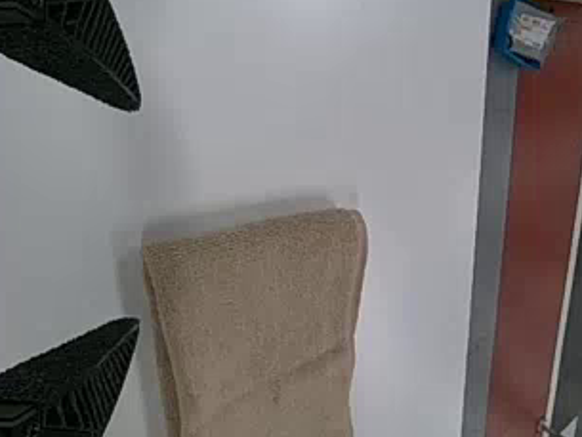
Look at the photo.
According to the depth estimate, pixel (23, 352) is 25.0 cm from the camera.
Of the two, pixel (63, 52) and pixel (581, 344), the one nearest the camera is pixel (63, 52).
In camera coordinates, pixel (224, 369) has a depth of 30.6 cm.
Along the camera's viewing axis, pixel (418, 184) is 41.4 cm out.
